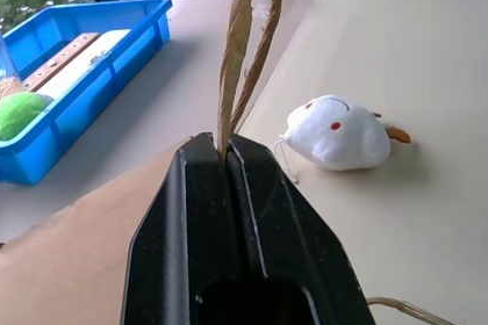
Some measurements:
Input: Compute the real length of the white plush toy. (Unit: cm) No need to be exact. Leave out the unit.
Output: 8
Input: Tell me if the white plush toy is wider than 3.2 centimeters.
Output: Yes.
